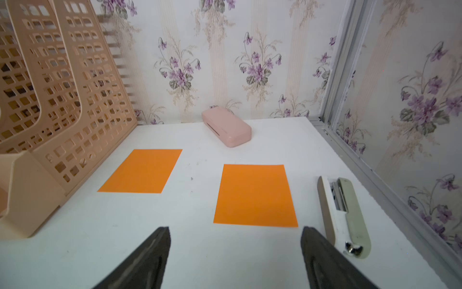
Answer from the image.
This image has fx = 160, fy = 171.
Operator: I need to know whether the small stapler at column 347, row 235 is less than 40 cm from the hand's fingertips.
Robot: Yes.
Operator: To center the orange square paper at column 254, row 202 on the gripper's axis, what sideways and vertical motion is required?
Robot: 1.3 in to the right, 4.1 in down.
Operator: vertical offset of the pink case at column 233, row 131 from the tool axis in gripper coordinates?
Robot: 2.3 in down.
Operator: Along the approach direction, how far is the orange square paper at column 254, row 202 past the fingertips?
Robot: 5.1 in.
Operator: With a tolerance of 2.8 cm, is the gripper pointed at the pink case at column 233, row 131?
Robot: No.
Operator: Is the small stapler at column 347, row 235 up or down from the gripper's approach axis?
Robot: Down.
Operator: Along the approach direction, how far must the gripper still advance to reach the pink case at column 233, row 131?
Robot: 11.3 in.
